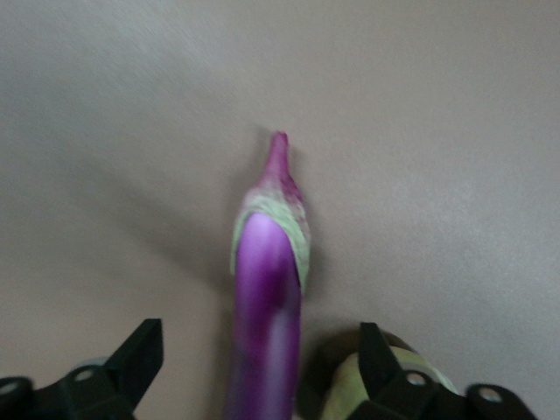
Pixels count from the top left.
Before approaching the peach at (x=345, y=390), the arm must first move 4 cm to the right and 3 cm down.
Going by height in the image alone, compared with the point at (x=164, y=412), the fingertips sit higher.
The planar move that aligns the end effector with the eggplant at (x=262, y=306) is 0 cm to the right and 2 cm up.
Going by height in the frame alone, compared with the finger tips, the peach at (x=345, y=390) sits lower.
